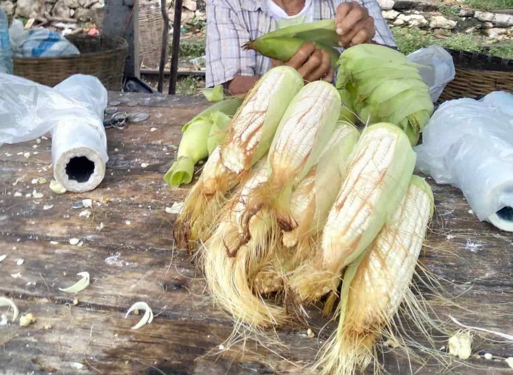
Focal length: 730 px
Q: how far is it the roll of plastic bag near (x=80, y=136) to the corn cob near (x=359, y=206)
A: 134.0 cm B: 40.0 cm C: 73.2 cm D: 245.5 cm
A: B: 40.0 cm
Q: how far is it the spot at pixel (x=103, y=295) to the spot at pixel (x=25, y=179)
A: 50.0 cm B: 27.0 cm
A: B: 27.0 cm
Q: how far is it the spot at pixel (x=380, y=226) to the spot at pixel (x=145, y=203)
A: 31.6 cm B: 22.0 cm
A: A: 31.6 cm
